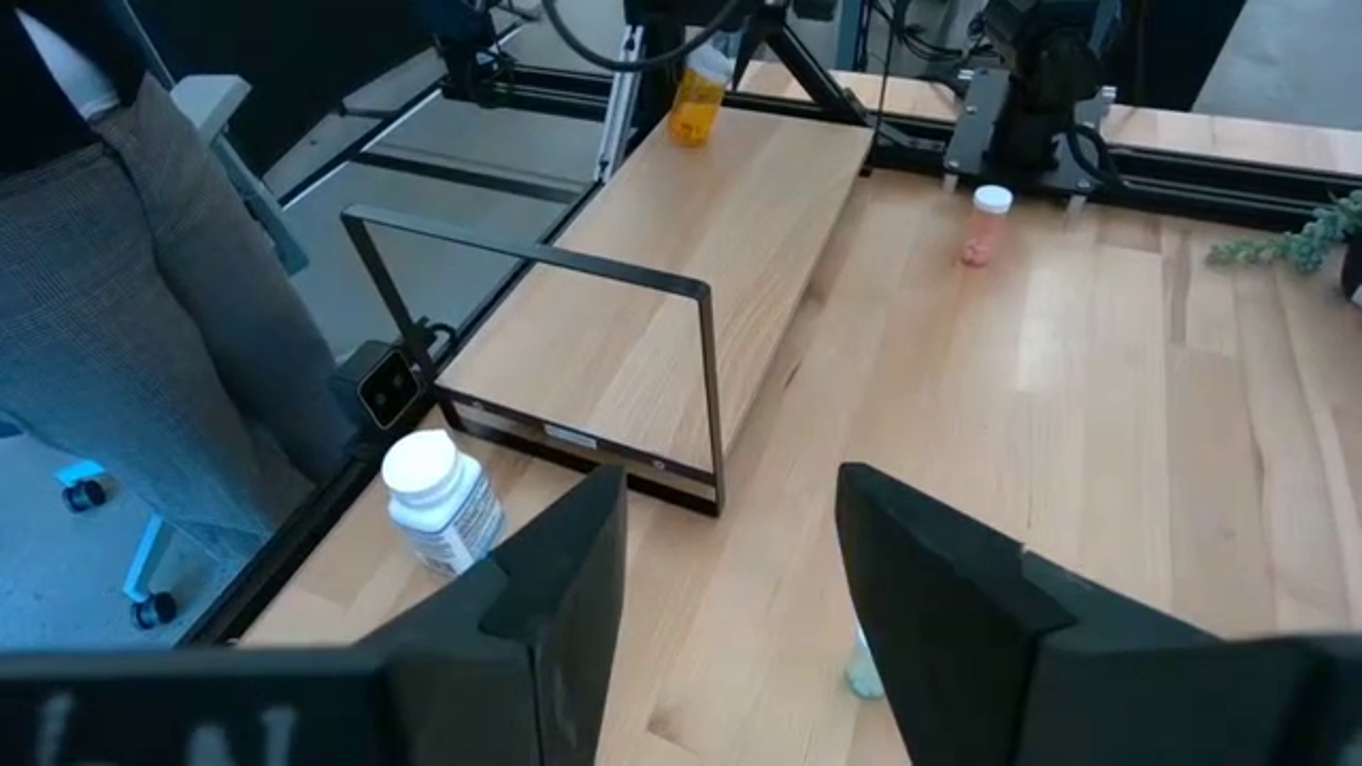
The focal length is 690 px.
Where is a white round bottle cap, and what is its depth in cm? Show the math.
Position in the image: (422, 456)
Opposite edges: (384, 480), (454, 445)
Apparent size = sqrt((454 - 384)^2 + (480 - 445)^2) = 78 px
Physical size: about 3.9 cm
Depth = focal length * physical size / apparent size = 690 * 3.9 / 78 = 34.5 cm
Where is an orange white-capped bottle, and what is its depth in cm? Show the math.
Position in the image: (990, 194)
Opposite edges: (979, 265), (995, 186)
Apparent size = sqrt((995 - 979)^2 + (265 - 186)^2) = 81 px
Physical size: about 6.5 cm
Depth = focal length * physical size / apparent size = 690 * 6.5 / 81 = 55.4 cm
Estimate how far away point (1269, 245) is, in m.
0.542
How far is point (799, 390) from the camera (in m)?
0.487
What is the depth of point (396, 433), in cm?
47.6
